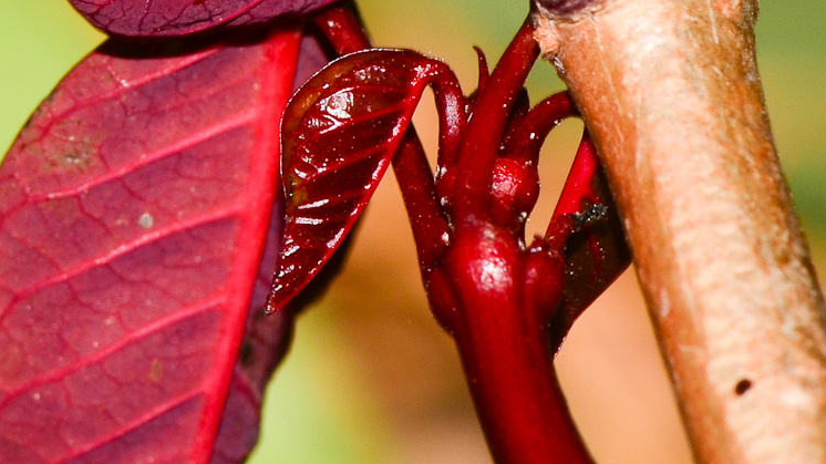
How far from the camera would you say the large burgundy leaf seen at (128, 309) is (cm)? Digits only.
7.8
